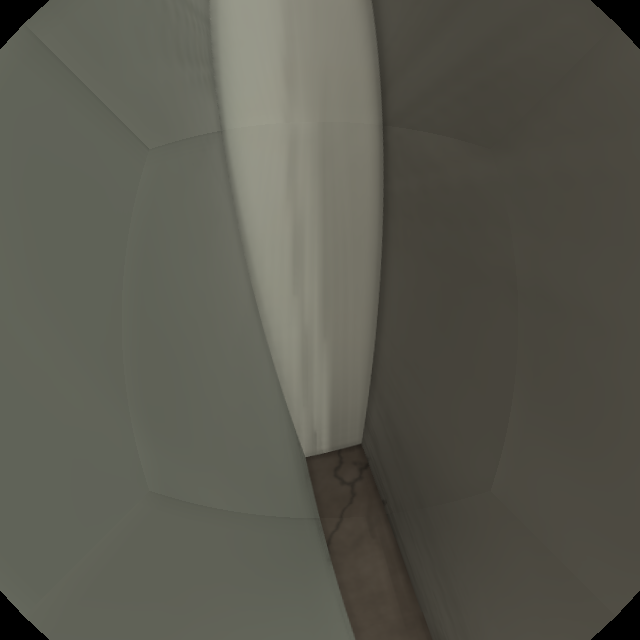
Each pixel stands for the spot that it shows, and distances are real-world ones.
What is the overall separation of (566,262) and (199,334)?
0.532ft

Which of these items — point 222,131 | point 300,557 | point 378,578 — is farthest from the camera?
point 378,578

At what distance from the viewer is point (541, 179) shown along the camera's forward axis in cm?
7.5

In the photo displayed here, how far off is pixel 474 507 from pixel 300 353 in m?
0.300

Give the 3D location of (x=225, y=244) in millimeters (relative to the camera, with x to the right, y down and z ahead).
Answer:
(-65, -52, 160)

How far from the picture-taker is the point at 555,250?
0.264 ft

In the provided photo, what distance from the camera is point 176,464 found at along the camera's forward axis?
0.147 feet

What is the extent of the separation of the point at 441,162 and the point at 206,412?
0.671 ft

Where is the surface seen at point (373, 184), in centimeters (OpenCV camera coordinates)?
(5.7, -14.6, 24.0)

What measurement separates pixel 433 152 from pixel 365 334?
10.68 inches

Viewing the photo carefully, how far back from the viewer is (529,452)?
0.346 feet

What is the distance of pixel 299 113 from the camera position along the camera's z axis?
0.593 ft

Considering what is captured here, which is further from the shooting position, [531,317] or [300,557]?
[300,557]

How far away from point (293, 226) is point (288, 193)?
0.036m

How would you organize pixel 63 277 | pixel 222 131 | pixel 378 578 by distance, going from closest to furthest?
pixel 63 277 → pixel 222 131 → pixel 378 578

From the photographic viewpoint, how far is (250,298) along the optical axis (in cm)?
25.0

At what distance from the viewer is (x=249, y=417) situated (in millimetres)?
132

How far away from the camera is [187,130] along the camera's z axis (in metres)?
0.084

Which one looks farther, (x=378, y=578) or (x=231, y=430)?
(x=378, y=578)

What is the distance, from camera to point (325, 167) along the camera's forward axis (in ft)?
0.723

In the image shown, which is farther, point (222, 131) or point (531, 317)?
point (222, 131)

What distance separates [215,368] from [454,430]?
0.213 meters

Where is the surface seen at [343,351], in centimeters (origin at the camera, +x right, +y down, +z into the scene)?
(3.6, 4.9, 38.6)
